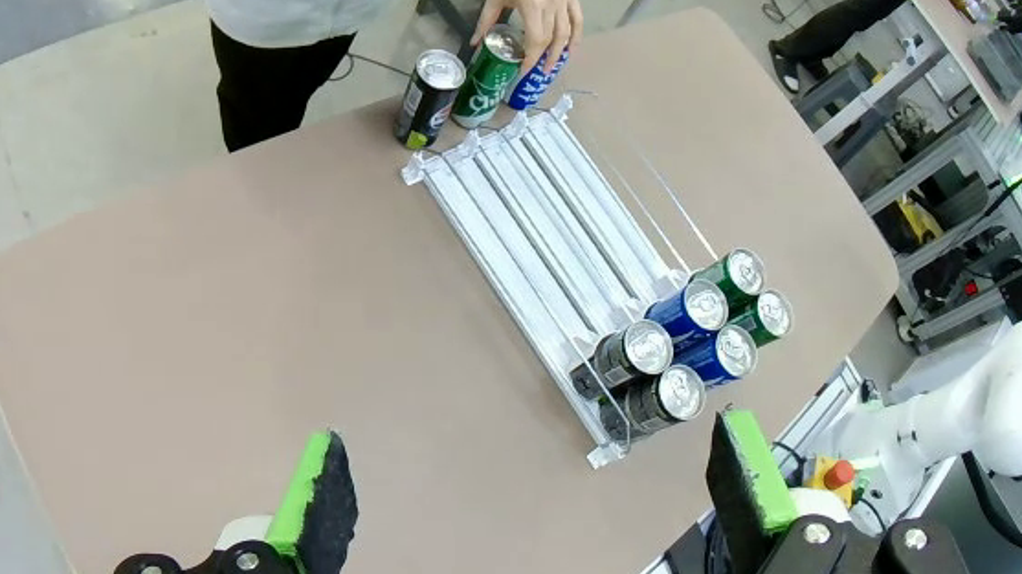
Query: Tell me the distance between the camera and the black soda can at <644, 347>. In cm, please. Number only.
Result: 58.5
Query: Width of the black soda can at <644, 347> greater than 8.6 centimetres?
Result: no
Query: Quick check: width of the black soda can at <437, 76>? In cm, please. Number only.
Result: 4.8
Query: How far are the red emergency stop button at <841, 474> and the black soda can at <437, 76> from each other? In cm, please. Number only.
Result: 77.5
